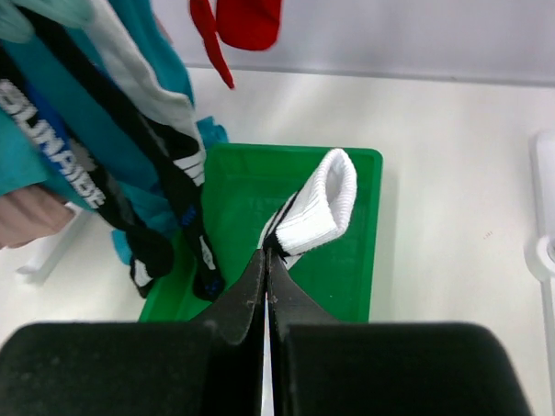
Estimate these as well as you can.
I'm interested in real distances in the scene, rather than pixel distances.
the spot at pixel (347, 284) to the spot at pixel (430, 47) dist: 0.422 meters.
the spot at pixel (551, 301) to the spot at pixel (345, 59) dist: 0.491 meters.
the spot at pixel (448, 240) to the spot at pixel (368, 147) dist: 0.183 meters.
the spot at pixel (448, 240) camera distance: 0.448 meters.
